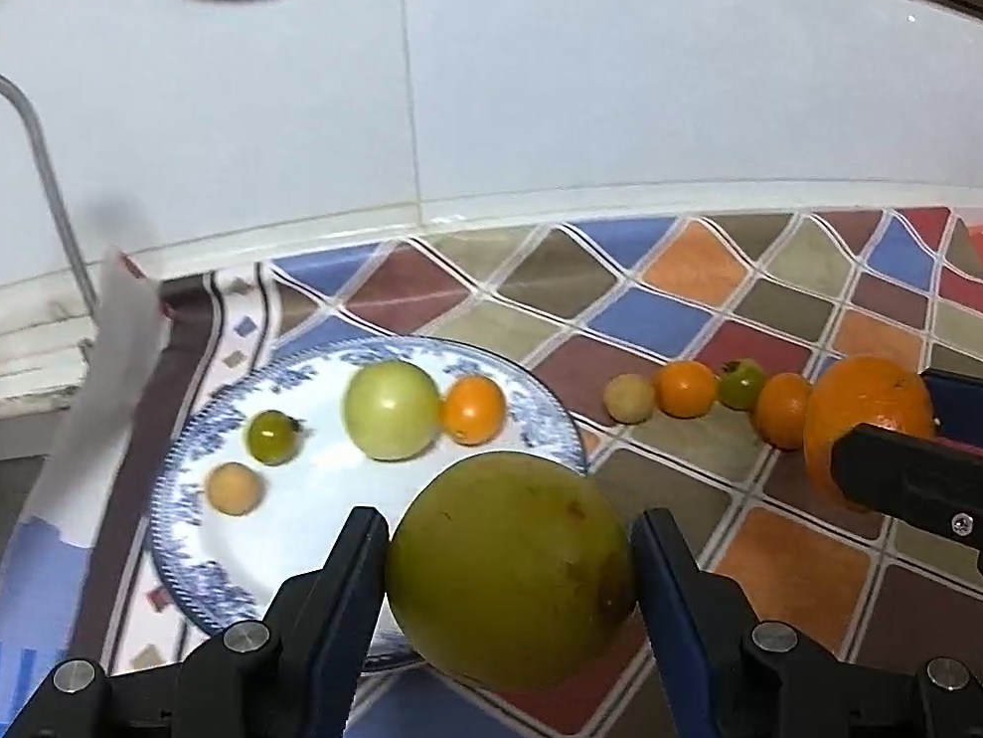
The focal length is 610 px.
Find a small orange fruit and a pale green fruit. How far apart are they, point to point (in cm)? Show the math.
Small orange fruit: at (472, 409), depth ≈ 30.5 cm
Pale green fruit: at (393, 409), depth ≈ 28.4 cm
Gap across the image ≈ 3.6 cm
Depth gap = 30.5 − 28.4 = 2.1 cm
Total distance = √(gap across the image² + depth gap²) = √(3.6² + 2.1²) = 4.2 cm
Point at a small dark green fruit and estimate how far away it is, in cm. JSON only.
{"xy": [272, 437], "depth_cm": 29.5}
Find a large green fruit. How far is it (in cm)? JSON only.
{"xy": [512, 569], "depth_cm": 9.8}
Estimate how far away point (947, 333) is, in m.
0.396
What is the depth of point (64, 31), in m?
0.290
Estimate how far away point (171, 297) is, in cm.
39.7
